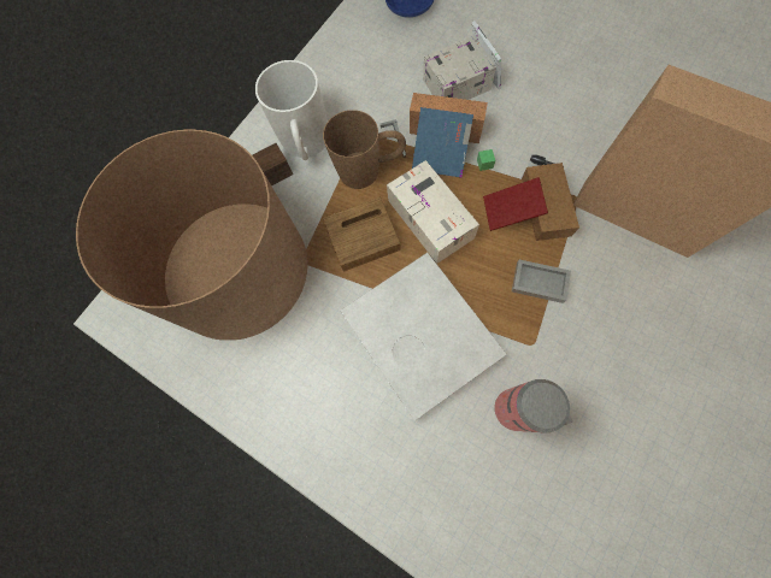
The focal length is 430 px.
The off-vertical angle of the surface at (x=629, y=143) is 0°.
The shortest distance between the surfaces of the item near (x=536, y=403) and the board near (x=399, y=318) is 35 millimeters.
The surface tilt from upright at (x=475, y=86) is 0°.
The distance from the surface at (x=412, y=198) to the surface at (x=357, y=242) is 100 millimeters.
